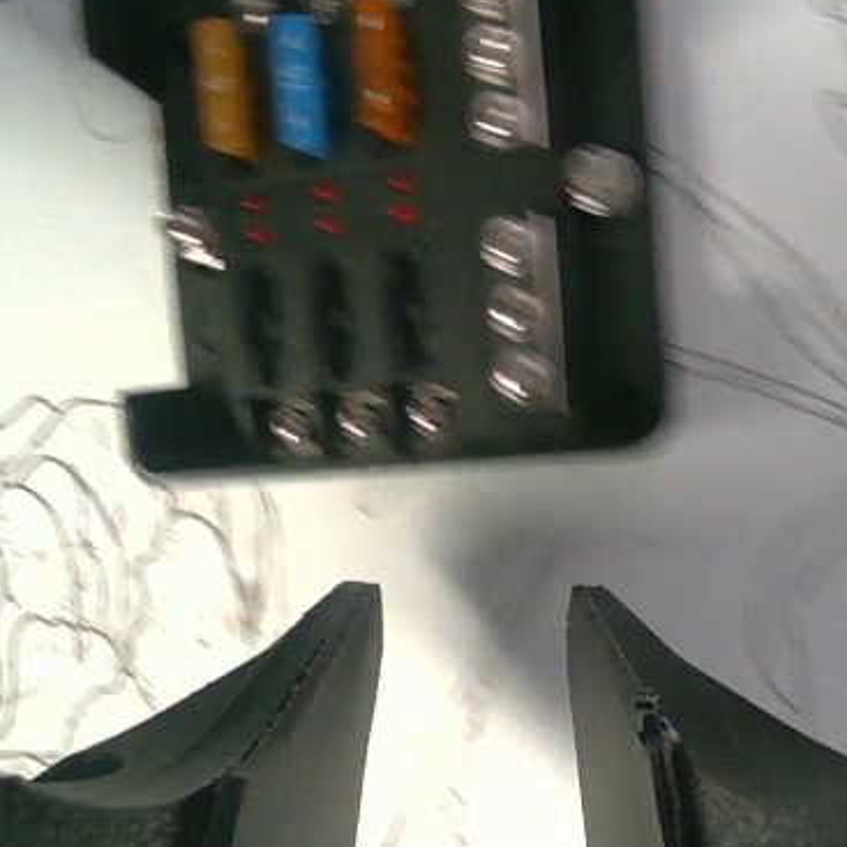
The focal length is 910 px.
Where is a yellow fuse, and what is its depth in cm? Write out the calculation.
Position in the image: (220, 65)
Edges: (215, 16), (233, 156)
Span in pixels = √((233 - 215)² + (156 - 16)²) = 141 px
Physical span ≈ 2.1 cm
Depth = focal length · physical span / span in pixels = 910 · 2.1 / 141 = 13.6 cm
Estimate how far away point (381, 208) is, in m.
0.14
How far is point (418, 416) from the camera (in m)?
0.15
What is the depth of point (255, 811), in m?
0.07
